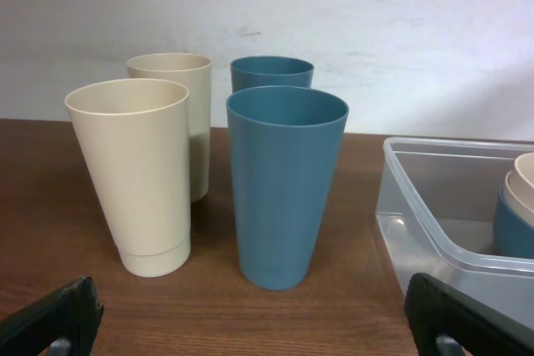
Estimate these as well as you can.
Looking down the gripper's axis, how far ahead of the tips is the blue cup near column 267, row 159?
13.0 cm
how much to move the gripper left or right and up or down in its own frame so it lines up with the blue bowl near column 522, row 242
Right: 24.0 cm and down: 10.5 cm
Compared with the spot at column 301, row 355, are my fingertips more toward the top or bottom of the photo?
Top
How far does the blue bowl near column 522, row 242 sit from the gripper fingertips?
30.8 cm
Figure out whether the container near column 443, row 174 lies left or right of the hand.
Right
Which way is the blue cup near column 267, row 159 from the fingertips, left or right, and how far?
Right: 0.8 cm
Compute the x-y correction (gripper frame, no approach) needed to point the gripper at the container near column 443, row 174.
Right: 21.4 cm and down: 8.4 cm
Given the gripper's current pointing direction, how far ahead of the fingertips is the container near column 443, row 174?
25.9 cm
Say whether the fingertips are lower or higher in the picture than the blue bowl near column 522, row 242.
Lower
